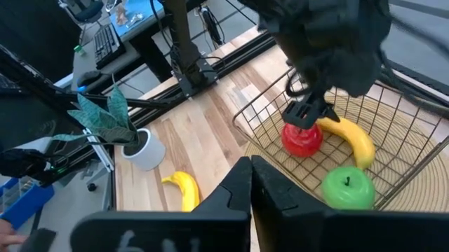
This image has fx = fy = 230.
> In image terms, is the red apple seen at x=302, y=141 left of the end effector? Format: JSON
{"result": false}
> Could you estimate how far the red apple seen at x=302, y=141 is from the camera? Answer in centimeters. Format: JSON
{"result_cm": 43.9}
